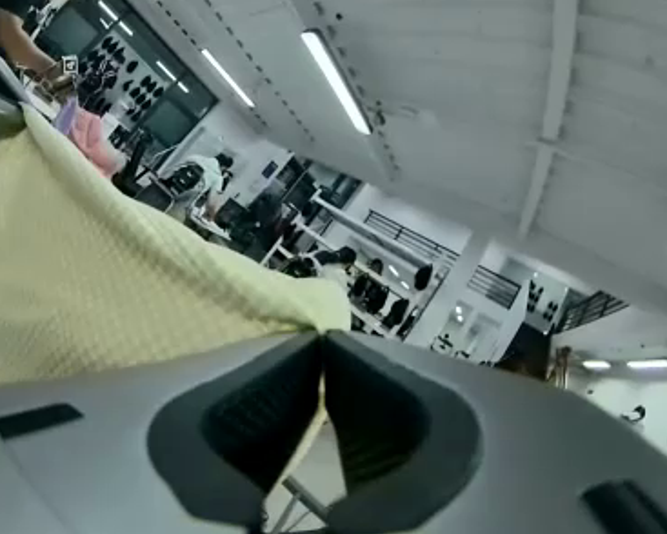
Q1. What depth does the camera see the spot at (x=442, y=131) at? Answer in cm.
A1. 232 centimeters.

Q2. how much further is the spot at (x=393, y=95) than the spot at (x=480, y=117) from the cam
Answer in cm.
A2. 42 centimeters.

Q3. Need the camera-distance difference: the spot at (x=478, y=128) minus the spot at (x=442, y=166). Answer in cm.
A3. -93 centimeters.

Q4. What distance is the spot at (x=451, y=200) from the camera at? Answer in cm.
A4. 334 centimeters.

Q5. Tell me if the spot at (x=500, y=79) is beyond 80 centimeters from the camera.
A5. Yes.

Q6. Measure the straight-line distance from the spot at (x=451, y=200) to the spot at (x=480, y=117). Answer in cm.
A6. 157 centimeters.

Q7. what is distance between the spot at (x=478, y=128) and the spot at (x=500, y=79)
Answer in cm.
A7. 60 centimeters.

